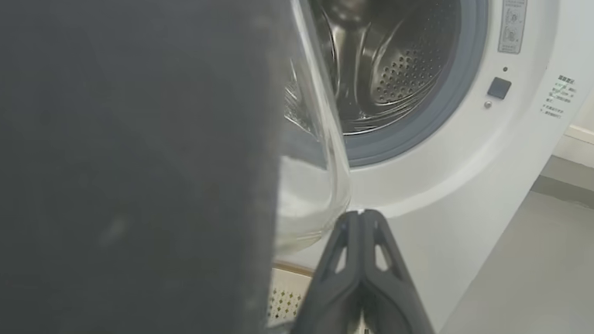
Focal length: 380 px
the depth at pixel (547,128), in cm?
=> About 39.6 cm.
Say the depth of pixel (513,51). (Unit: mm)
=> 375 mm, roughly.
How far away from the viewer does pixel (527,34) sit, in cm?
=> Looks like 36.2 cm.
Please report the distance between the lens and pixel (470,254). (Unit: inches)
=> 20.1 in, roughly.
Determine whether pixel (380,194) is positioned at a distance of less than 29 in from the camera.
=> yes
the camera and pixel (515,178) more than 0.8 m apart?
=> no
